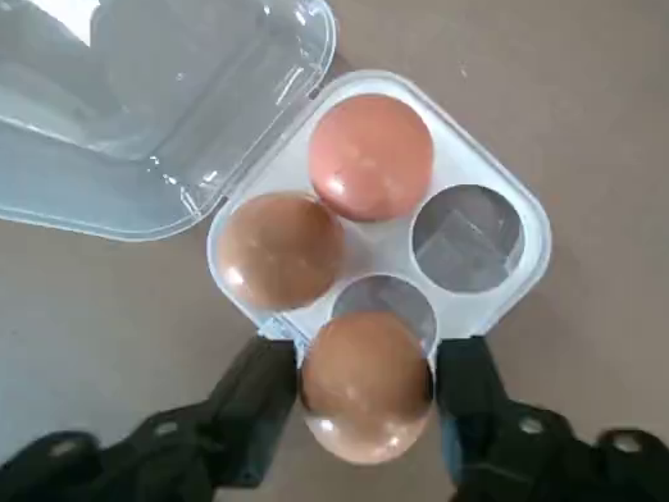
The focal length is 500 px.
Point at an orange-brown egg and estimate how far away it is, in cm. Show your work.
Pixel: (281, 246)
Edges: (217, 251), (342, 251)
Apparent size = 342 - 217 = 125 px
Physical size ~ 4.2 cm
Depth = focal length * physical size / apparent size = 500 * 4.2 / 125 = 16.8 cm
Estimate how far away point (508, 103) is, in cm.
20.4
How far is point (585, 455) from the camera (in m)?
0.087
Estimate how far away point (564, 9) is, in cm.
19.8
